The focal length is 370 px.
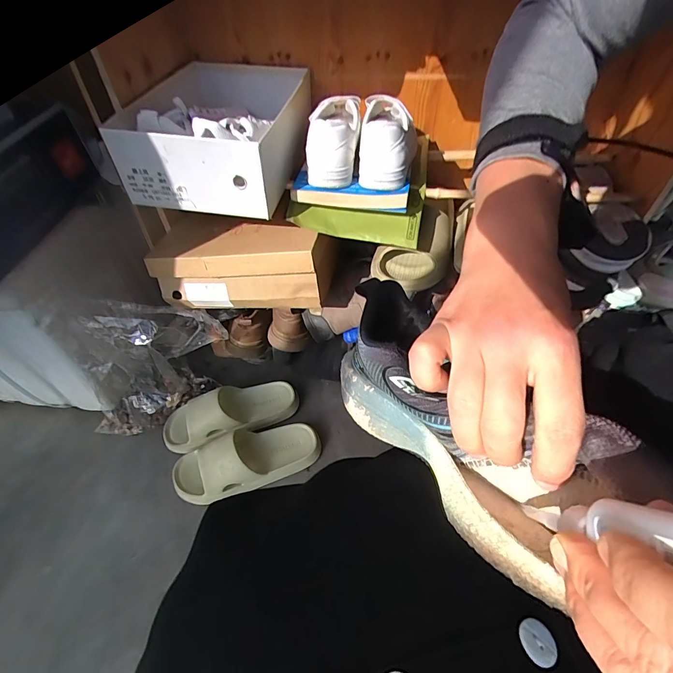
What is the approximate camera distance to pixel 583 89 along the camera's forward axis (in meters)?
0.256

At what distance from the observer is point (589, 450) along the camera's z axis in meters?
0.178

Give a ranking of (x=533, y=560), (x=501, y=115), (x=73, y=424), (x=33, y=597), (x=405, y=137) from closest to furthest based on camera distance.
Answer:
(x=533, y=560) → (x=501, y=115) → (x=405, y=137) → (x=33, y=597) → (x=73, y=424)

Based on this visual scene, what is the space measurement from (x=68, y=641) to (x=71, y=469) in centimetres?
26.3

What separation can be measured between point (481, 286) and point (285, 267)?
0.351 meters

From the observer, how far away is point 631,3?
222mm

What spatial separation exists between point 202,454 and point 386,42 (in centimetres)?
71.5

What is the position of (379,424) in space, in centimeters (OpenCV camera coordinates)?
(3.3, 6.7, 28.2)

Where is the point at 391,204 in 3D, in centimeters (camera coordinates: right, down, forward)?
(7.5, -17.8, 50.1)

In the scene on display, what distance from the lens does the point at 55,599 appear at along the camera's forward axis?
1.718ft

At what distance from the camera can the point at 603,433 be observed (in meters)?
0.175

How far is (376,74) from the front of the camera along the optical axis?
595mm

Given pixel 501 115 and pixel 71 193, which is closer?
pixel 501 115

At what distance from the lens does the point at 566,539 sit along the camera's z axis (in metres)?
0.137

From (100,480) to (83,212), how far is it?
44.7 centimetres

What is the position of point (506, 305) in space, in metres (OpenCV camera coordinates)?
(0.092, -0.017, 0.200)

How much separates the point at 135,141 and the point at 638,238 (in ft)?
2.062

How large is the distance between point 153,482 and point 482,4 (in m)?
0.892

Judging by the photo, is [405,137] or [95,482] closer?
[405,137]

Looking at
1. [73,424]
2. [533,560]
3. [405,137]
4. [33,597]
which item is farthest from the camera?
[73,424]

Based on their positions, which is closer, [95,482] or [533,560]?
[533,560]

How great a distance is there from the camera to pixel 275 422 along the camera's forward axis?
707mm

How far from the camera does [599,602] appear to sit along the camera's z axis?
0.114 m
